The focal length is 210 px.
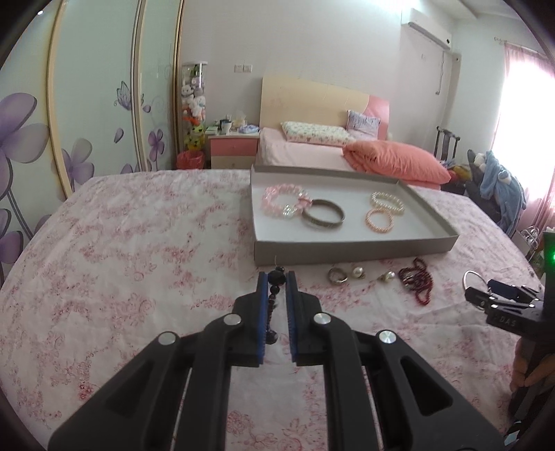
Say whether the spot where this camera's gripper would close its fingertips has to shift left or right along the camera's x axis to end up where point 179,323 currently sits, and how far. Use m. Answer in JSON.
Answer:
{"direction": "left", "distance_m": 0.086}

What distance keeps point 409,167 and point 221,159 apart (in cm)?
157.3

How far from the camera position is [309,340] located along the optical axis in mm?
68

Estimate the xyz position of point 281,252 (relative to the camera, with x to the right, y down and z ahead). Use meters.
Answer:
(0.005, 0.026, 0.216)

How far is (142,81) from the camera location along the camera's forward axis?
100.3 centimetres

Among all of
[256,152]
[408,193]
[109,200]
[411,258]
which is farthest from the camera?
[256,152]

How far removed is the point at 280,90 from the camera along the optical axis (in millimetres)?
1812

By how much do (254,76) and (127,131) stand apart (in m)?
1.36

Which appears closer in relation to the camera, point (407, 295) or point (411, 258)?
point (407, 295)

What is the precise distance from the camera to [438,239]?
0.24 meters

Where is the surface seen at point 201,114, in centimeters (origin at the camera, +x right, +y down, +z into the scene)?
(-72.4, -107.8, 175.6)

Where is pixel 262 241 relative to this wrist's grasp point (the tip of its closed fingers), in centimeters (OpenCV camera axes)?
(-1.4, -2.0, 7.5)

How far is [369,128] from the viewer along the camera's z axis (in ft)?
6.51

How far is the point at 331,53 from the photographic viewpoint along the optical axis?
163.4 centimetres

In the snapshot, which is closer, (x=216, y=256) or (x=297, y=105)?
(x=216, y=256)

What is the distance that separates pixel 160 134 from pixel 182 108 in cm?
38.5

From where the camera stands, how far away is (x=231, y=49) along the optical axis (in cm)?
152.7

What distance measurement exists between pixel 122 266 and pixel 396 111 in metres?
2.92

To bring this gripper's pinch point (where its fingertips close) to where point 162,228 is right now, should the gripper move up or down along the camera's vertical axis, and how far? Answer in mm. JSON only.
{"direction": "up", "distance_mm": 32}

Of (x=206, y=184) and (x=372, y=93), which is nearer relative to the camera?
(x=206, y=184)

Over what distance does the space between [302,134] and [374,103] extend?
44.14 inches

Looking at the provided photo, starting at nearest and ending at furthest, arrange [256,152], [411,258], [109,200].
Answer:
[411,258] → [109,200] → [256,152]

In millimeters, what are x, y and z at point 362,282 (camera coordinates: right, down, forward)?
(96, 62, 219)

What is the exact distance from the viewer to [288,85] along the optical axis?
1.79 m

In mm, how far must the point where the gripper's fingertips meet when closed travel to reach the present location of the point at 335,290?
104

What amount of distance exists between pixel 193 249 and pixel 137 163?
4.656 feet

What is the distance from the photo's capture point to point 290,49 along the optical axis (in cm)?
159.6
